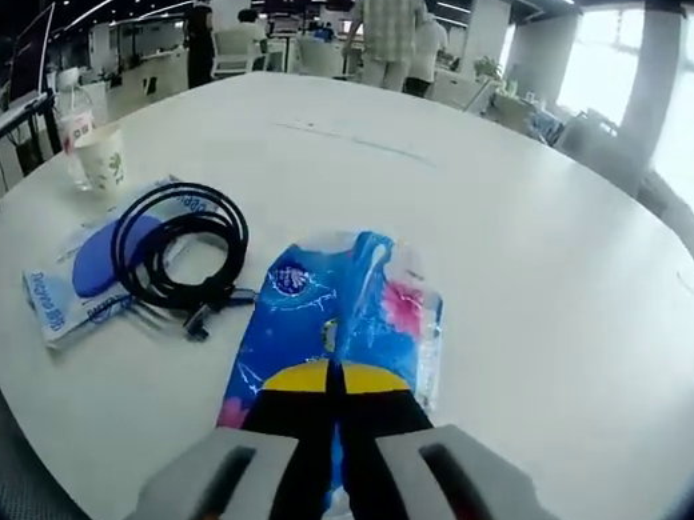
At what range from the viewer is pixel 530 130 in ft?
6.748

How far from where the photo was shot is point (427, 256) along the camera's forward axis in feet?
0.880

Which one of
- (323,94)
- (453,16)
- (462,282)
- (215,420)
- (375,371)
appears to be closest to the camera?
(375,371)

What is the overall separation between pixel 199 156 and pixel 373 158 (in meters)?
0.263

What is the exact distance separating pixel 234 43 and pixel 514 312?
3006 mm

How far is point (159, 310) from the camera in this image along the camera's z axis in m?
0.179

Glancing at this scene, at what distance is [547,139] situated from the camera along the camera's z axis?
1872mm

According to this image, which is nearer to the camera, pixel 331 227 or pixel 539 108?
pixel 331 227

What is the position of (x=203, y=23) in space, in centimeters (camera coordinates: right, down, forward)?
(-163.0, -270.0, 204.5)

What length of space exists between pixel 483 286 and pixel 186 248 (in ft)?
0.913

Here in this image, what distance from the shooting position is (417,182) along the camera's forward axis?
14.78 inches

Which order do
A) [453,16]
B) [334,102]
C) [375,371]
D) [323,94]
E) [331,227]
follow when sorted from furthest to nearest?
[453,16], [323,94], [334,102], [331,227], [375,371]

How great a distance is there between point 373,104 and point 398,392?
0.733 metres

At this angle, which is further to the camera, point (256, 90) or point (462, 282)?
point (256, 90)

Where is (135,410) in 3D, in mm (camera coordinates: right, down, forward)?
(-132, 100, 123)

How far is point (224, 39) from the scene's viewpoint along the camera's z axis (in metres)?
1.907

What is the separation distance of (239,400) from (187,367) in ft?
0.234

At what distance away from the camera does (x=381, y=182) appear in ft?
1.179

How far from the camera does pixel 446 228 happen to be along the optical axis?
0.307 metres

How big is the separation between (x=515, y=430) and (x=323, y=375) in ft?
0.535

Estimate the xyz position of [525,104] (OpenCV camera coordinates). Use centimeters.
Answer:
(180.4, -150.0, 207.3)

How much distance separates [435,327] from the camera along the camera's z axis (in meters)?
0.125
